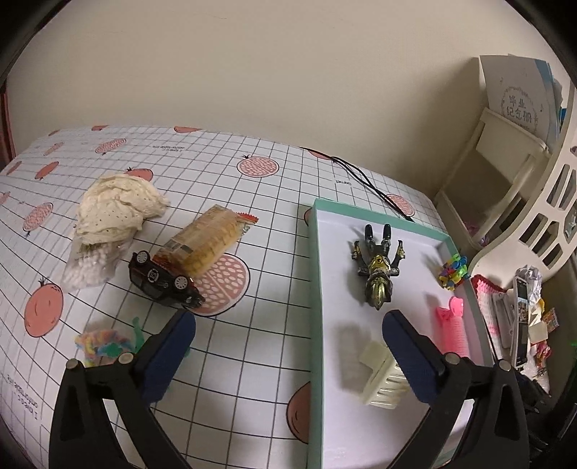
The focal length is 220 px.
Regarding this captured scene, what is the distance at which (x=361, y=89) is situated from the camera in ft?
1.168

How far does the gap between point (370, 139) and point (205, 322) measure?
1.589 feet

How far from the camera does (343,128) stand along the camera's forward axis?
16.90 inches

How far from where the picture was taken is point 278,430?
121 mm

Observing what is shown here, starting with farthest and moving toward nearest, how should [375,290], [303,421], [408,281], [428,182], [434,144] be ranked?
[428,182], [434,144], [408,281], [375,290], [303,421]

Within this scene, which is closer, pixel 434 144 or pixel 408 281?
pixel 408 281

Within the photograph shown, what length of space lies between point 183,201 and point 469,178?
65.3 centimetres

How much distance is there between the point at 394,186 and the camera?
1.327 ft

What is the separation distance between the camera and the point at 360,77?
0.336 meters

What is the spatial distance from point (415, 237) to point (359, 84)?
0.329m

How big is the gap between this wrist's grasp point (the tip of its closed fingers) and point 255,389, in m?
0.073

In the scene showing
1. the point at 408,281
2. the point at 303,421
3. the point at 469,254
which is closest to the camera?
the point at 303,421

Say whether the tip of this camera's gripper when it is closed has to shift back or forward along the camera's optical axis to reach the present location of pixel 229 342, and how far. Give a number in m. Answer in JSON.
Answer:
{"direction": "forward", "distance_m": 0.028}

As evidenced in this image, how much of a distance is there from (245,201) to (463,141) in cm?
54.6

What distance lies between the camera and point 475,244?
333mm

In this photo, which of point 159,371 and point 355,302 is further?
point 355,302

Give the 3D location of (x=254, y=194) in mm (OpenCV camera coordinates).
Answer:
(-42, -70, 281)

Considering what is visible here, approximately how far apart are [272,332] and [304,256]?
0.296 ft

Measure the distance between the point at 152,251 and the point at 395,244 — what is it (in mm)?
292

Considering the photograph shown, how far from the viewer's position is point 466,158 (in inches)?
15.17

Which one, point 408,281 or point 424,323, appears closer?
point 424,323

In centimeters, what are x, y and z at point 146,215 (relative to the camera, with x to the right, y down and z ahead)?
(-13.9, -3.2, 18.5)

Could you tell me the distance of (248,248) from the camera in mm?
223

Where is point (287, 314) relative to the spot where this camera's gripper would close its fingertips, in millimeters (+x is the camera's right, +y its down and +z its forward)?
(0, 22, 56)

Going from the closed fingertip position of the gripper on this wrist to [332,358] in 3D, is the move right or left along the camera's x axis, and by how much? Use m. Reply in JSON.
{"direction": "right", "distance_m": 0.037}

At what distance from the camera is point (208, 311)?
171 mm

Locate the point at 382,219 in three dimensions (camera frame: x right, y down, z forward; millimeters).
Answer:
(124, -37, 269)
